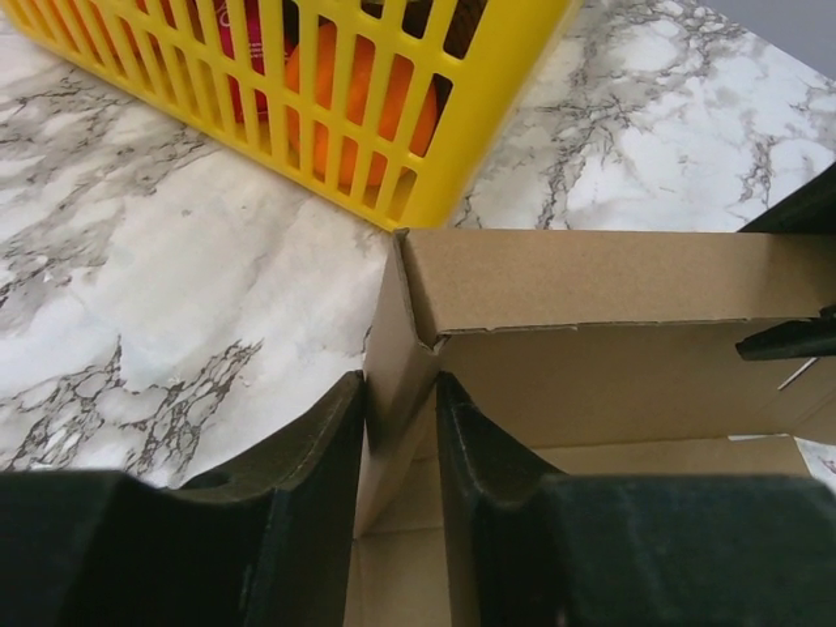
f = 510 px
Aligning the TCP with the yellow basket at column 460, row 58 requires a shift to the right.
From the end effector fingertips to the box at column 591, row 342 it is 6.4 cm.
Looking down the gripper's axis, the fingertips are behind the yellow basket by 9.5 cm.
